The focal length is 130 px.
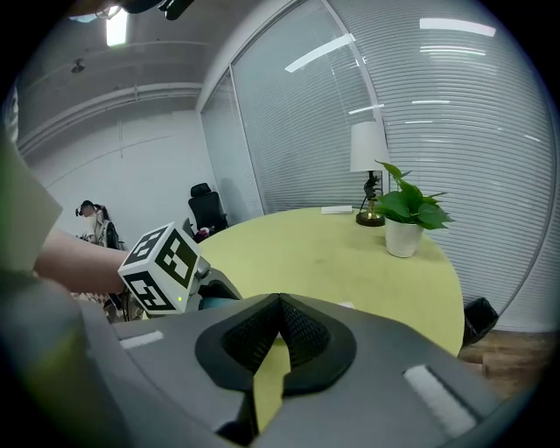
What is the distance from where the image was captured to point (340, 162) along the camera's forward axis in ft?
2.261

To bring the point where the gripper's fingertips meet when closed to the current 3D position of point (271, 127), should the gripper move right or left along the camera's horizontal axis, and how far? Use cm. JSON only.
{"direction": "left", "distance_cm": 6.2}

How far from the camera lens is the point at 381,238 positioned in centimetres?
36.0

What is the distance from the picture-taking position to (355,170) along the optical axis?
1.375ft

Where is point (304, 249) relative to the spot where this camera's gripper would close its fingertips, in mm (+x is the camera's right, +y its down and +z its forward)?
(81, 26, 301)

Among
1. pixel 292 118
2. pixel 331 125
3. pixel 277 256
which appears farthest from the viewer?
pixel 292 118

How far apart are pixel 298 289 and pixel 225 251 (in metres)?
0.361

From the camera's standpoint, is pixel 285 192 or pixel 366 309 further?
pixel 285 192

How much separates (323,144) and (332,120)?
153mm

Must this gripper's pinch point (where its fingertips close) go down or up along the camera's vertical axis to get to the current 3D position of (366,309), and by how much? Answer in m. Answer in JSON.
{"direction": "down", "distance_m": 0.093}

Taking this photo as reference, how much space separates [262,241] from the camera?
20.99 inches

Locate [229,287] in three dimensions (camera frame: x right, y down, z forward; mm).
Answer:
(-93, 115, 221)

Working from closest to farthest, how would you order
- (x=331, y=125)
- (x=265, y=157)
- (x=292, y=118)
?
(x=331, y=125)
(x=292, y=118)
(x=265, y=157)

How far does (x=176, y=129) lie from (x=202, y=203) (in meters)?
1.379

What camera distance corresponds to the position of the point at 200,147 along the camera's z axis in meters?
1.876

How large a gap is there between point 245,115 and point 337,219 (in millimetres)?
1250

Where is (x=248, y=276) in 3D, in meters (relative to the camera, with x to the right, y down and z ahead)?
(-0.084, 0.139, 0.334)

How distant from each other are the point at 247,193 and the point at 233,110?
94.3cm

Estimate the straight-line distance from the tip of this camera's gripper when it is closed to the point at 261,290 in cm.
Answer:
19.9

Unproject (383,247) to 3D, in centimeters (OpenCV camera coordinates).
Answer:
(29.6, 6.4, 32.1)

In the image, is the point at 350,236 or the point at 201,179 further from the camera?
the point at 201,179

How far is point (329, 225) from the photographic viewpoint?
21.45 inches

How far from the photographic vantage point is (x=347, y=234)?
43.3 centimetres

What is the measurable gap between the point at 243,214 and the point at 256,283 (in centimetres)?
153.1

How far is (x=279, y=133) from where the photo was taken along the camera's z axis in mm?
882

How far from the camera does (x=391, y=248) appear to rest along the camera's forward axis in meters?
0.279

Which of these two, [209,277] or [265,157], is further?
[265,157]
